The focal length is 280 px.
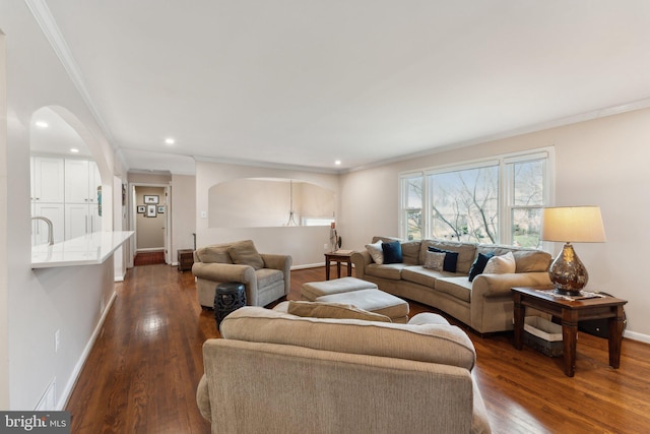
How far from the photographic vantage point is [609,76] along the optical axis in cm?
225

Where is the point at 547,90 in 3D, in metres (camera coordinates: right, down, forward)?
(1.97, -1.11, 2.49)

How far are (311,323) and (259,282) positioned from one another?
8.71ft

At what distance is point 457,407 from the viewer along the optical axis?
92 centimetres

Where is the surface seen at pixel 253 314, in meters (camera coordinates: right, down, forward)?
(-0.31, 0.42, 1.21)

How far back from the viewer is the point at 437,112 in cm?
301

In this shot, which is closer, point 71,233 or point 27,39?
point 27,39

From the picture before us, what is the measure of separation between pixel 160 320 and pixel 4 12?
3.06m

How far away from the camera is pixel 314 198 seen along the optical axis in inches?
306

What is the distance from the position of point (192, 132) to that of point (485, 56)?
336 cm

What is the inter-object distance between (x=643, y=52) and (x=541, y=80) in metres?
0.55

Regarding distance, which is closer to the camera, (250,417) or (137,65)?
(250,417)

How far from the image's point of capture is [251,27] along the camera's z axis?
1650mm

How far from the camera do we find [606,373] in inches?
87.6

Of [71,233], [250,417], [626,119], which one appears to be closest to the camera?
[250,417]

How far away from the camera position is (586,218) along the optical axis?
7.77ft

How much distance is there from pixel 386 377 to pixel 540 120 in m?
3.69

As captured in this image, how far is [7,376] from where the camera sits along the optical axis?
1.17 metres

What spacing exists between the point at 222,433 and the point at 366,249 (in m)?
3.65

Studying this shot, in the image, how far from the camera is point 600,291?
9.89 feet

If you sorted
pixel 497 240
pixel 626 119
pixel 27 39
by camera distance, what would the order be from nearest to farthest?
1. pixel 27 39
2. pixel 626 119
3. pixel 497 240

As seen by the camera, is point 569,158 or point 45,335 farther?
point 569,158

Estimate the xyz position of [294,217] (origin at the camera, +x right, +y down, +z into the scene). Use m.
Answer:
(-0.87, 0.00, 7.95)
